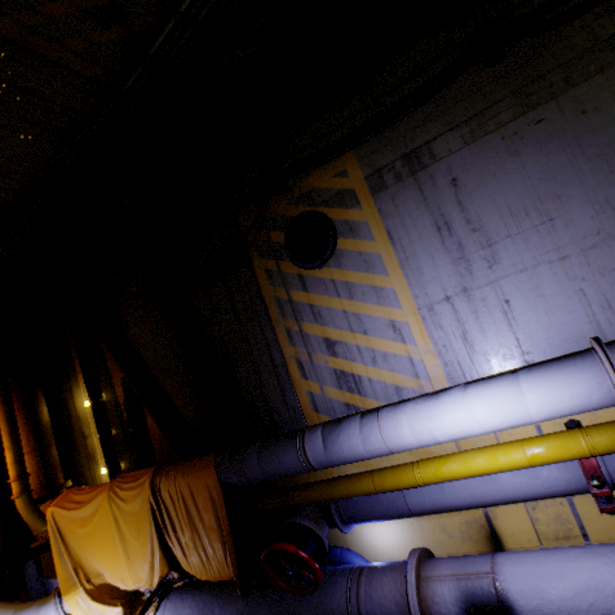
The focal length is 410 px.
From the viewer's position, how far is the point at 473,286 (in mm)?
4939

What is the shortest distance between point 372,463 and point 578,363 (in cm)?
294

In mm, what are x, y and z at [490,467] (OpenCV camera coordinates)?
(1680, 1469, 3906)

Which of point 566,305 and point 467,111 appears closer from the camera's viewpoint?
point 566,305

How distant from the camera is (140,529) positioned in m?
5.84

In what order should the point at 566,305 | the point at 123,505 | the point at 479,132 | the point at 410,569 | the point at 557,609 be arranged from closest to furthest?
1. the point at 557,609
2. the point at 410,569
3. the point at 566,305
4. the point at 479,132
5. the point at 123,505

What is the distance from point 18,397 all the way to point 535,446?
27.4 ft

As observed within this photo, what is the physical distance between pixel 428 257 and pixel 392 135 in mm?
1654

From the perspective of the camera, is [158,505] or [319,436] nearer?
[319,436]

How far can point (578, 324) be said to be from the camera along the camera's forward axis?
4485 mm

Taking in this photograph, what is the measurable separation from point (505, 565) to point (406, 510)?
1041mm

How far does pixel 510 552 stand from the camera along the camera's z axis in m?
4.10

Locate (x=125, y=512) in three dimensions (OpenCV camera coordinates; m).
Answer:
(-2.68, 3.01, 6.00)

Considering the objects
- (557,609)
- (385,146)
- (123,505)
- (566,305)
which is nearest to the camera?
(557,609)

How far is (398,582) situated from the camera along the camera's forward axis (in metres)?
4.31

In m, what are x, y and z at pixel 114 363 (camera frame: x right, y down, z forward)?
(-3.78, 1.09, 7.93)

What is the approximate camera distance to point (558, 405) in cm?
354

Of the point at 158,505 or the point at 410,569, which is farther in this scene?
the point at 158,505

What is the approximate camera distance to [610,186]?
432 cm

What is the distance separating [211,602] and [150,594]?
3.69 ft

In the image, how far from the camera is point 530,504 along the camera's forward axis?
15.5 feet

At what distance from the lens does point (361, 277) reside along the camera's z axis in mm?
5570

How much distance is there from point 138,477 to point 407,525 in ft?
12.6
